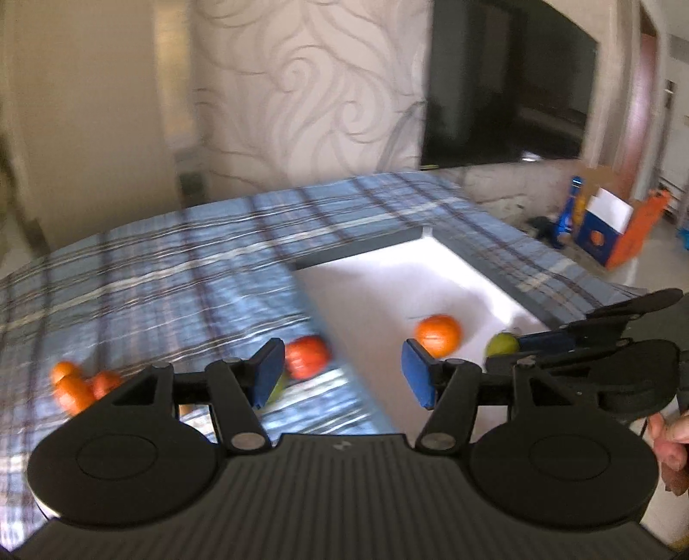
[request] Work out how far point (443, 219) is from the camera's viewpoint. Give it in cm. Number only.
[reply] 47.2
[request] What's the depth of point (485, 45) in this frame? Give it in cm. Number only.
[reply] 56.2
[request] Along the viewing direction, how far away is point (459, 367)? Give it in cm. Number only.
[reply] 9.7
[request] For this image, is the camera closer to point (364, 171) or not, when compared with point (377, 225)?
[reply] Nope.
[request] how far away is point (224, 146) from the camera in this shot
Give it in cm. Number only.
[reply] 55.0
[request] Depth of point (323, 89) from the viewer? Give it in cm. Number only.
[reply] 57.2
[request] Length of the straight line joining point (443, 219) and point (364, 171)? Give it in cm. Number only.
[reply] 31.3
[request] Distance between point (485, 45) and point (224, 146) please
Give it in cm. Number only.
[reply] 62.6
